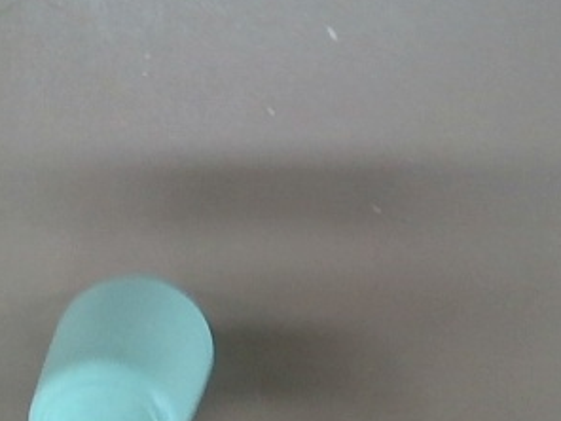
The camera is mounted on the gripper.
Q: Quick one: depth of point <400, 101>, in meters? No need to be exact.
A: Point <400, 101> sits about 0.33 meters away.
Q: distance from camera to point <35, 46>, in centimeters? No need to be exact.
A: 31 centimeters or so.
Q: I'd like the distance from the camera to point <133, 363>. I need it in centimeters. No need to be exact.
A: 27 centimeters from the camera.
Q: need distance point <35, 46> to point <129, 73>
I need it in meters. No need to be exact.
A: Close to 0.04 meters.
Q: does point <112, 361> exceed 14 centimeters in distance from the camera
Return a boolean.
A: True
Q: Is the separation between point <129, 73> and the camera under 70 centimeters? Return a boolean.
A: True
